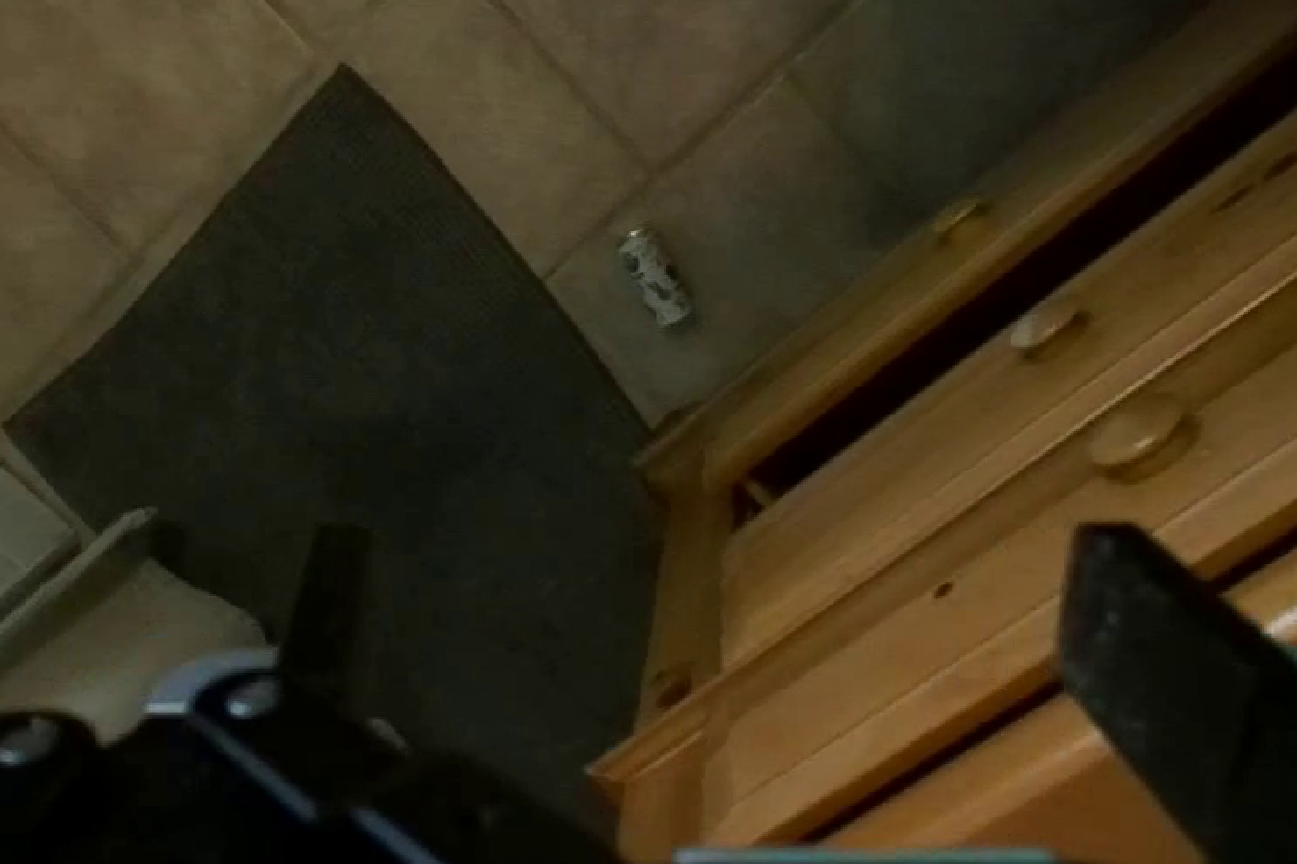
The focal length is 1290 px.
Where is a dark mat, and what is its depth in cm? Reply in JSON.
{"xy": [405, 365], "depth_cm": 145.5}
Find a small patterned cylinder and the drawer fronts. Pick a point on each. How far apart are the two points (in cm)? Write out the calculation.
Small patterned cylinder: pixel (654, 279), depth ≈ 135.3 cm
Drawer fronts: pixel (1282, 370), depth ≈ 57.1 cm
Gap across the image ≈ 21.0 cm
Depth gap = 135.3 - 57.1 = 78.2 cm
Straight-line distance = √(gap across the image² + depth gap²) = √(21.0² + 78.2²) = 81.0 cm
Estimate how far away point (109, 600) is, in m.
1.424
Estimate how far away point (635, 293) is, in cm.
138.2
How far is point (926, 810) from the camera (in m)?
0.480
